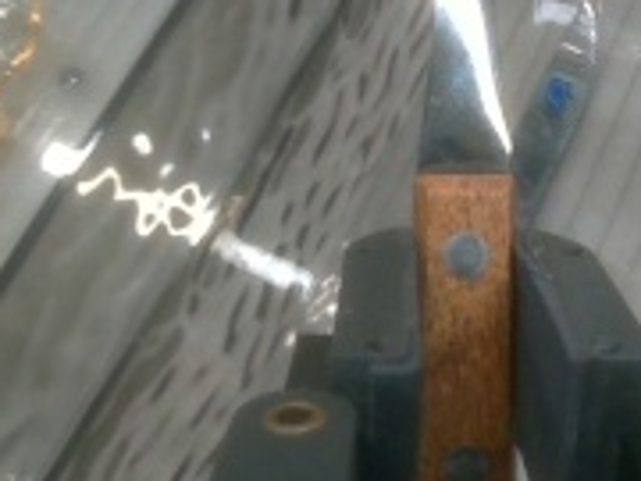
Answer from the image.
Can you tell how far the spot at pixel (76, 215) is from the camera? Its depth is about 16.7 cm.
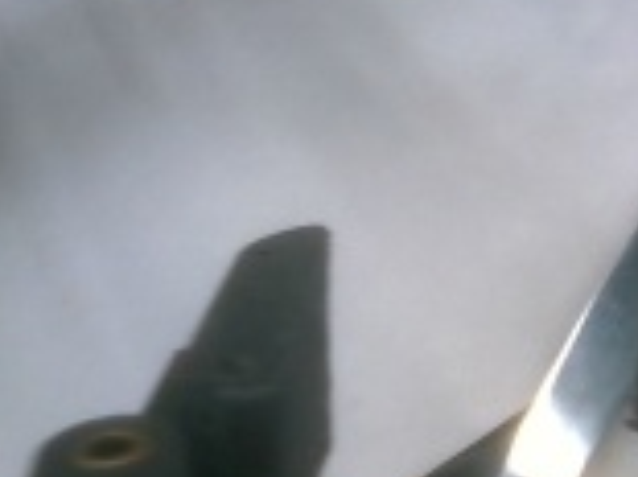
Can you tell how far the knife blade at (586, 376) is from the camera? Its depth is about 17.2 cm.
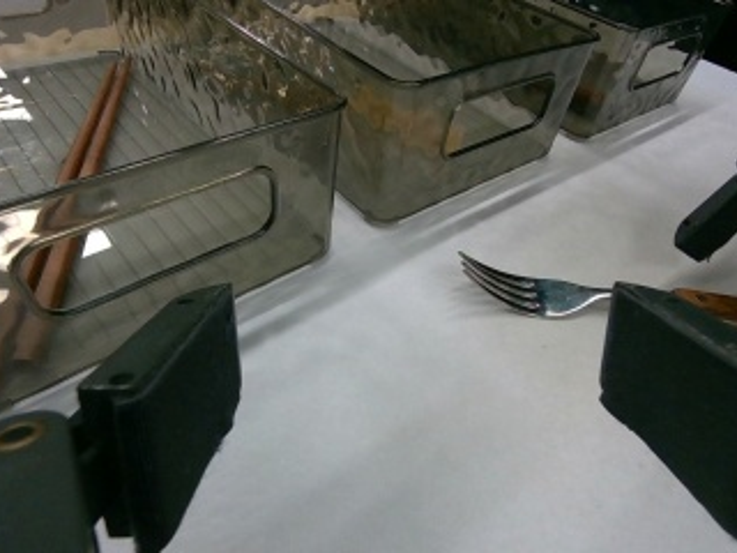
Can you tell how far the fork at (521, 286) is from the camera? Its depth is about 23.0 cm.
